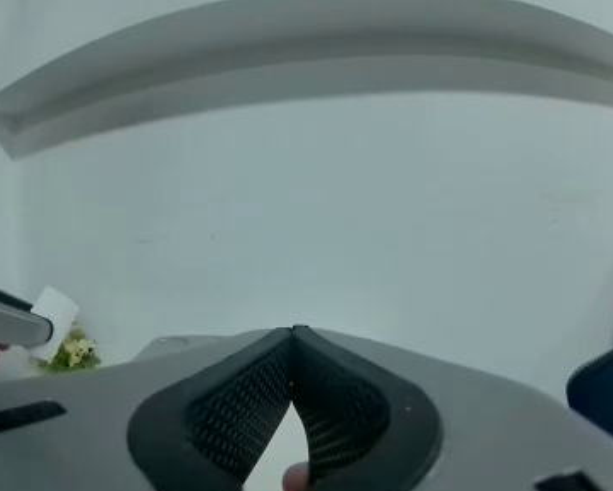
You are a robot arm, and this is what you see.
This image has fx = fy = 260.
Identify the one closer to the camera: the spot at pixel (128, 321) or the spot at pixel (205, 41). The spot at pixel (205, 41)
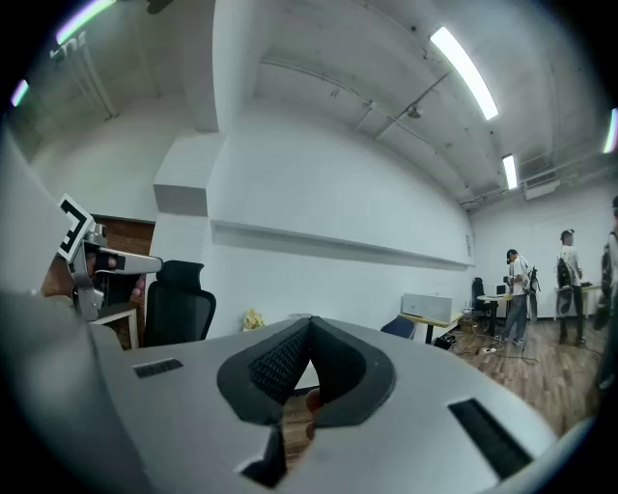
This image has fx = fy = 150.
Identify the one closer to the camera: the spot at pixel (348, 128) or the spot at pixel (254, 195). The spot at pixel (254, 195)
